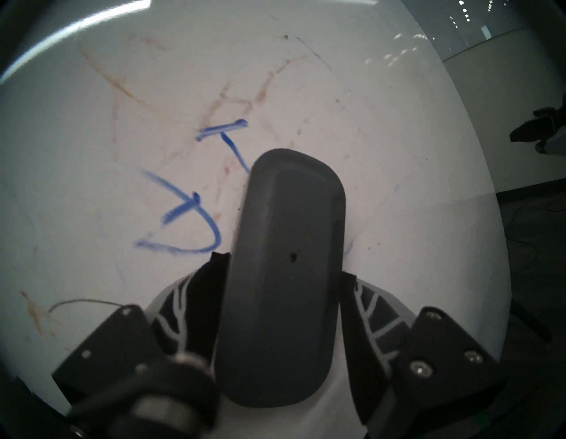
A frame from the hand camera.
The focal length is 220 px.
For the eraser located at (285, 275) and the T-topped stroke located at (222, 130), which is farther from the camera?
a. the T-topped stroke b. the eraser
a.
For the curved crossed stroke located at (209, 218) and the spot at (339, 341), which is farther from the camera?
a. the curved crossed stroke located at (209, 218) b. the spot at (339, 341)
b.
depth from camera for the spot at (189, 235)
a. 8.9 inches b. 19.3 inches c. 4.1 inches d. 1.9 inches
c.
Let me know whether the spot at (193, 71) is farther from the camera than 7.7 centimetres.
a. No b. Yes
b.
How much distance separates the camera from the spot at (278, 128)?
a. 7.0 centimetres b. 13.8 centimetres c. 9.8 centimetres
b.
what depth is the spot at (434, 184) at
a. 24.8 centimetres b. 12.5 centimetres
a.
